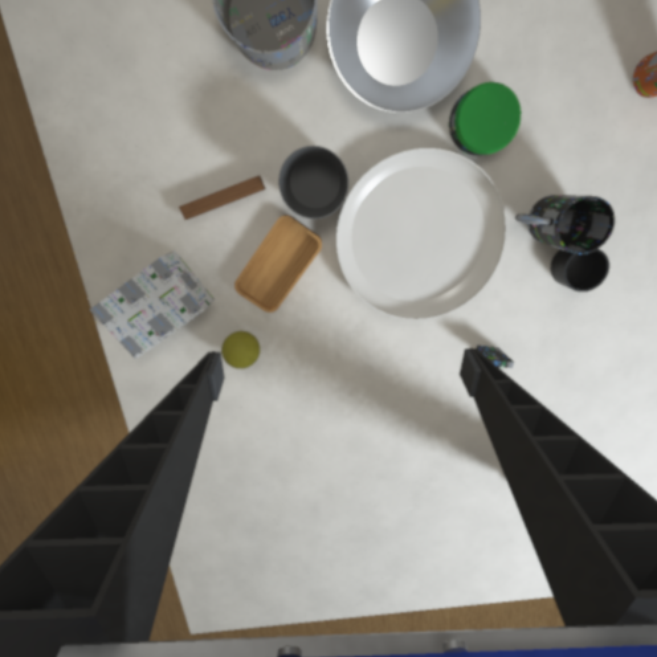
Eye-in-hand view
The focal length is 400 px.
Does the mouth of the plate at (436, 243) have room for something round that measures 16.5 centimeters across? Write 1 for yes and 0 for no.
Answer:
1
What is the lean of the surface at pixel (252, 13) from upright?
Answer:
90 degrees
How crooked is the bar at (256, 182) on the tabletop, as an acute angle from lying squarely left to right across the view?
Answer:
20 degrees
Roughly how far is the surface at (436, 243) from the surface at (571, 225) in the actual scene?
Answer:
19.4 centimeters
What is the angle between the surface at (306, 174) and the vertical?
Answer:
90 degrees
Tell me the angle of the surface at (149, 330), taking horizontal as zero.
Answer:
0 degrees
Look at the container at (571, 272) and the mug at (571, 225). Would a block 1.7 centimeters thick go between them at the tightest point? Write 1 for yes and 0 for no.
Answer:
0
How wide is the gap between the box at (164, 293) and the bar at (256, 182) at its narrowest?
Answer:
5.1 centimeters
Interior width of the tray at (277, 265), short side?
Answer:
6.4 centimeters
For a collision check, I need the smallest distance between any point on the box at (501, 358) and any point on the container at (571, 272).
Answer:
12.9 centimeters
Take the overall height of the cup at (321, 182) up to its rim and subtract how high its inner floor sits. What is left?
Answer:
7.7 centimeters
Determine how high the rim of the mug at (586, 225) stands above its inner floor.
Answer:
7.5 centimeters
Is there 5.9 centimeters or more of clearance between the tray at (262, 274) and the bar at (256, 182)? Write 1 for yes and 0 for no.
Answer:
0
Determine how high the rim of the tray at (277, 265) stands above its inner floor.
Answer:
1.3 centimeters
